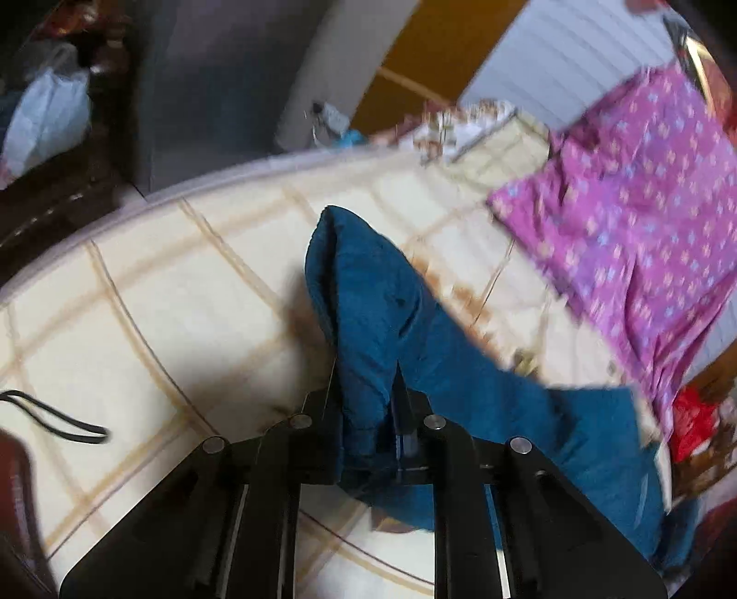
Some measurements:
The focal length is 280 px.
[request] between the spot at pixel column 176, row 192 and the checked bedcover near column 175, row 303 which is further from camera
[reply] The spot at pixel column 176, row 192.
[request] between the outstretched sleeve near column 369, row 294 and the spot at pixel column 402, row 131 which is further from camera
[reply] The spot at pixel column 402, row 131.
[request] between the spot at pixel column 416, row 508 and the spot at pixel column 502, row 499 which is further from camera
[reply] The spot at pixel column 416, row 508.
[request] between the spot at pixel column 313, row 97 and the spot at pixel column 377, row 168 which is further from camera
[reply] The spot at pixel column 313, row 97.
[request] Report the depth value at the spot at pixel column 142, row 301.
[reply] 152 mm.
[request] Please give distance of the outstretched sleeve near column 369, row 294 from the checked bedcover near column 175, row 303.
[reply] 140 mm.
